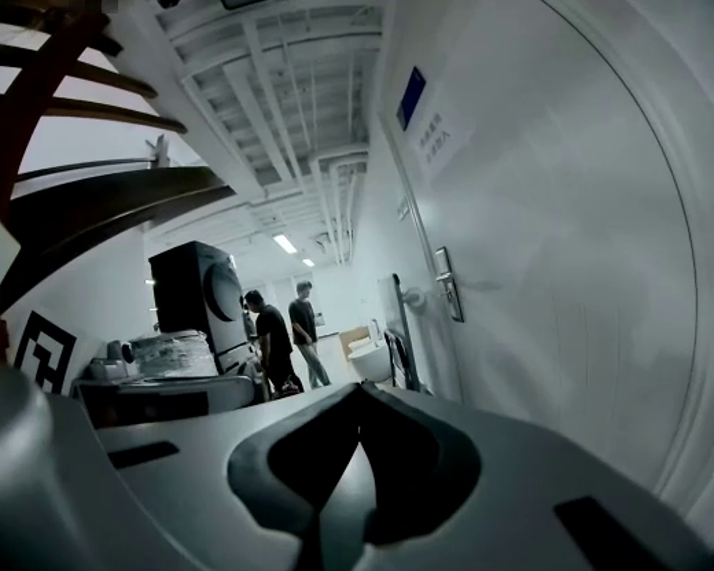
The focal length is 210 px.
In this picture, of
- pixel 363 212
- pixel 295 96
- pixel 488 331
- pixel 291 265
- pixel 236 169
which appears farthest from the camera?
pixel 291 265

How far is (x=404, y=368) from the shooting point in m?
1.227

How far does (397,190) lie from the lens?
1219 mm

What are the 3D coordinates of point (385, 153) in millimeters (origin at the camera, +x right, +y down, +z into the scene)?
(186, -891, 1239)

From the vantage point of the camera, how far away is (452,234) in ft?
2.424

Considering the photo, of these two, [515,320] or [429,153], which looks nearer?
[515,320]

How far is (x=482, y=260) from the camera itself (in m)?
0.604

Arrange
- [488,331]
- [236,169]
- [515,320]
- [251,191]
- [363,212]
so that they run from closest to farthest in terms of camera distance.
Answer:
[515,320] → [488,331] → [236,169] → [251,191] → [363,212]

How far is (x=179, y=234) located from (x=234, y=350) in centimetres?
200.8

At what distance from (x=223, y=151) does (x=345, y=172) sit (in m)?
1.206

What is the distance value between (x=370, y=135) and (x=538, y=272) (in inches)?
62.82

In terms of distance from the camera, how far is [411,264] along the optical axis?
4.448 feet

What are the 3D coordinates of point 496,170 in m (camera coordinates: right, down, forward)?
(0.367, -0.302, 0.440)

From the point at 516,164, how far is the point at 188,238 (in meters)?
3.462

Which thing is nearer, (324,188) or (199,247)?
(199,247)

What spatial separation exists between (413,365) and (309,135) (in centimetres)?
202.2

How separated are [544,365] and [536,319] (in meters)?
0.131

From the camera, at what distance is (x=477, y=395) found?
79.1 cm

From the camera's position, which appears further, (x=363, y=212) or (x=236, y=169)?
(x=363, y=212)

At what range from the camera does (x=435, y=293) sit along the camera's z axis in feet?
3.340

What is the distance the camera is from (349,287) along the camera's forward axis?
15.801 feet

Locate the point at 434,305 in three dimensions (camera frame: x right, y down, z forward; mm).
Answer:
(446, 116, 1143)

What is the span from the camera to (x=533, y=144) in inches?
12.15
